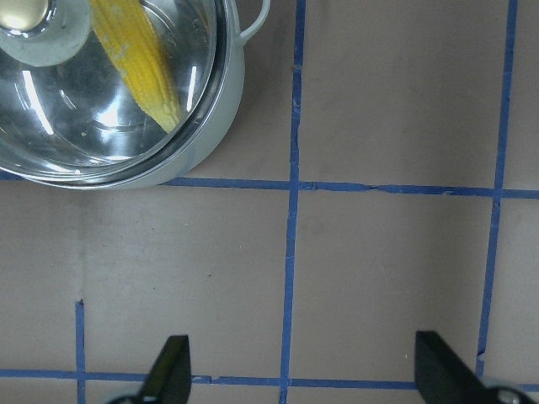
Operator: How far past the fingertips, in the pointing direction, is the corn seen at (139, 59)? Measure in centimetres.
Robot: 20.0 centimetres
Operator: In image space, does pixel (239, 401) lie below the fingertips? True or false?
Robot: true
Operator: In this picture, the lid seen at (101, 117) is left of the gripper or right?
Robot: left
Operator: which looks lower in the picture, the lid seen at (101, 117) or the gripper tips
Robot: the gripper tips
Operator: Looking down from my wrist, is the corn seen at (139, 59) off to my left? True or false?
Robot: true
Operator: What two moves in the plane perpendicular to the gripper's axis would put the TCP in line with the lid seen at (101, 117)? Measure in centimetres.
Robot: 18.6 centimetres to the left / 11.7 centimetres up
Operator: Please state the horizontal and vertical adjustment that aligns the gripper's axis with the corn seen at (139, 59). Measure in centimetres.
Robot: 12.7 centimetres to the left / 16.1 centimetres up
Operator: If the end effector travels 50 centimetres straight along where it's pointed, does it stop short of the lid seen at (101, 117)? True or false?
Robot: false
